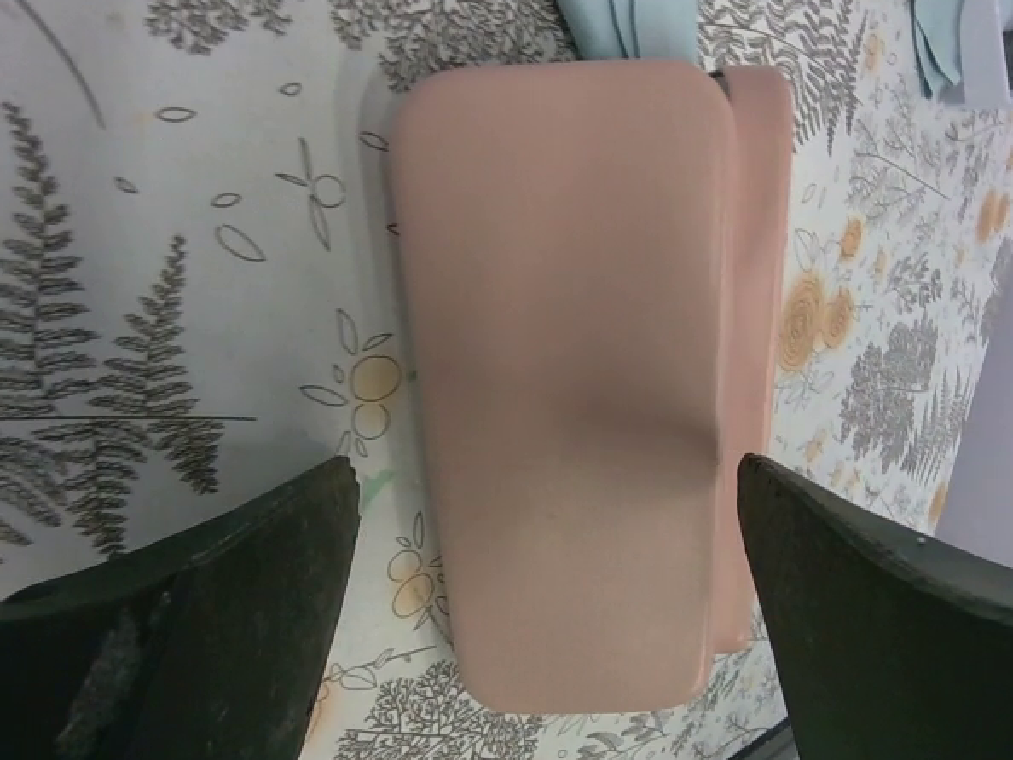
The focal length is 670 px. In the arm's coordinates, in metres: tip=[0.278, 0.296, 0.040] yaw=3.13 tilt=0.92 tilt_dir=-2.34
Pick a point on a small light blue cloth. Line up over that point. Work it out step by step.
Small light blue cloth: pixel (619, 16)
Where the gripper would land: (544, 477)
Offset right in the image: about 0.044 m
Offset up in the image: about 0.106 m
Image right, in the arm's axes = (cos(yaw), sin(yaw)) = (cos(3.13), sin(3.13)) = (-1.000, 0.012)
Image up, in the arm's axes = (-sin(yaw), cos(yaw)) = (-0.012, -1.000)
Move = offset right * image right + offset up * image up = 0.044 * (-1.000, 0.012) + 0.106 * (-0.012, -1.000) = (-0.045, -0.105) m
Goal = tip + move = (0.278, 0.296) + (-0.045, -0.105) = (0.233, 0.191) m
Length of the move = sqrt((-0.045)^2 + (-0.105)^2) = 0.114 m
Already lined up (within 0.02 m)? 0.114 >= 0.02, so no
